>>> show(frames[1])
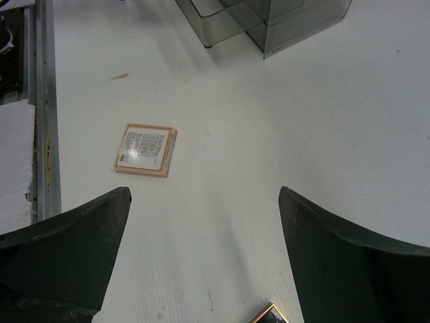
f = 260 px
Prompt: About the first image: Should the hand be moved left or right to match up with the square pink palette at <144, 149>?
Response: left

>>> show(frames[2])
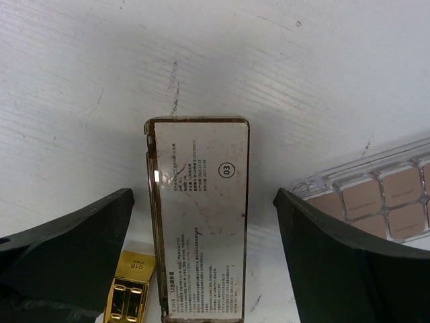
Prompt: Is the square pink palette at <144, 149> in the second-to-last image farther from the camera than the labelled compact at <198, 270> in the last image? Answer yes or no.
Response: Yes.

